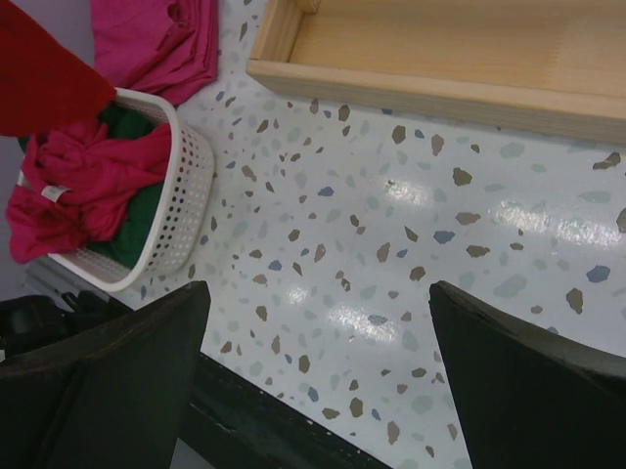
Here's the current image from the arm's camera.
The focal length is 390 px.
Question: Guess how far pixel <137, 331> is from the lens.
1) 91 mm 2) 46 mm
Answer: 1)

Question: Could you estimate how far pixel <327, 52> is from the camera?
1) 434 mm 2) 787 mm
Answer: 1)

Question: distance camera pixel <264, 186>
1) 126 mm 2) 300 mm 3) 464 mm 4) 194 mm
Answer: 3)

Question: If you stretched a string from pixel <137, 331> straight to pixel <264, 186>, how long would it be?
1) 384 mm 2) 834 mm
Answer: 1)

